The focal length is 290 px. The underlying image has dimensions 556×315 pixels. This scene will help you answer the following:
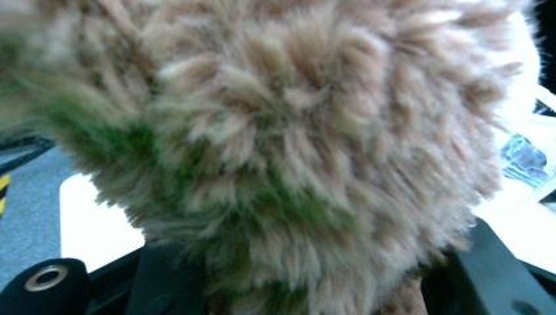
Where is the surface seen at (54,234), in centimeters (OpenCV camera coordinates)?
(-83.9, 28.7, 105.9)

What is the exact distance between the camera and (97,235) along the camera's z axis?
0.359 meters

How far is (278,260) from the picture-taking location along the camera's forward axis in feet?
0.198

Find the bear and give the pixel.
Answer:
(302,163)

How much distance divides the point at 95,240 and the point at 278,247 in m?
0.381

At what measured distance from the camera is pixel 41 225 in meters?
1.084

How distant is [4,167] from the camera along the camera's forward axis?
1.287 m

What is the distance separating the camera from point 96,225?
1.218 feet

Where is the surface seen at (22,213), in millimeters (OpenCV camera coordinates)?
(-1011, 220, 1120)

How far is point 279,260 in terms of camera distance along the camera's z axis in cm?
6.0

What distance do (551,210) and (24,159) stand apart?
73.57 inches

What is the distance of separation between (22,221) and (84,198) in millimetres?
1007

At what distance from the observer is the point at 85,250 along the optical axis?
0.342 m

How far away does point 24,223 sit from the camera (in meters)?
1.086
